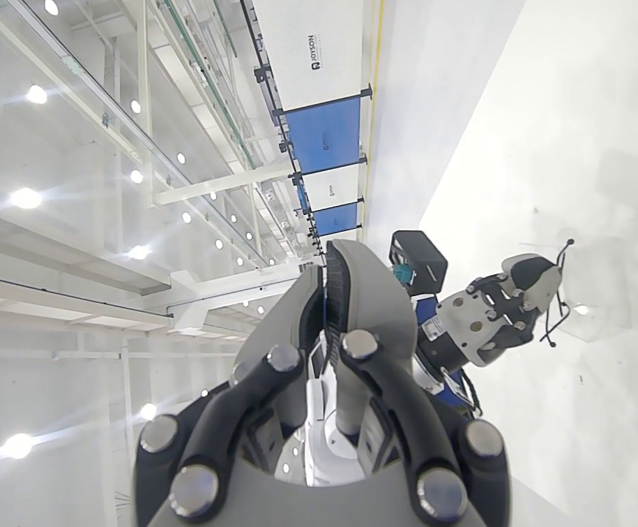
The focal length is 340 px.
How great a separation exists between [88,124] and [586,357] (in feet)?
19.660

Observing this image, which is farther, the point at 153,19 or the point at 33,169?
the point at 153,19

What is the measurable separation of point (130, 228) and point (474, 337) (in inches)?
227.78

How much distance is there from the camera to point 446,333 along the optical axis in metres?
0.338

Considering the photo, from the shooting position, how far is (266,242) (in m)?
7.536

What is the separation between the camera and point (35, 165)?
3981 millimetres

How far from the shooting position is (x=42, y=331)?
378.4cm

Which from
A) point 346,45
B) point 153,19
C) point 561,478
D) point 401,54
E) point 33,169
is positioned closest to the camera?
point 561,478

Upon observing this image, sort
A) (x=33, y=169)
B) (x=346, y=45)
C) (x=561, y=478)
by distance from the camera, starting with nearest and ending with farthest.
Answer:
(x=561, y=478), (x=346, y=45), (x=33, y=169)

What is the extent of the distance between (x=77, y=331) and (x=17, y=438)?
132.5 cm

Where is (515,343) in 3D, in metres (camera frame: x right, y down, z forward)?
(0.185, 0.075, 0.306)

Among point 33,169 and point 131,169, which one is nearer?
point 33,169

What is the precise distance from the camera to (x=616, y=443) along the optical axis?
0.338 m

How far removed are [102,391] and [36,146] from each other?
3.273m

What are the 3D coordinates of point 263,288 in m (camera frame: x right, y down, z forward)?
(-0.931, 0.492, 6.233)

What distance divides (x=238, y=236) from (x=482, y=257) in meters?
6.800

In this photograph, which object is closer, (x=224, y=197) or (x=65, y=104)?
(x=65, y=104)

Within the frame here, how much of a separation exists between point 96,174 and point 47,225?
1.072 meters

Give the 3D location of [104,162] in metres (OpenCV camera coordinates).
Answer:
(-3.167, -1.507, 4.858)

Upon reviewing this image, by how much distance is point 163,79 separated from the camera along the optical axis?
559.7 centimetres

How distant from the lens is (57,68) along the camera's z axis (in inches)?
162.29

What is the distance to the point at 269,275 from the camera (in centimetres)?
631.5

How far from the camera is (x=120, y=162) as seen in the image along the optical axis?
5063 millimetres
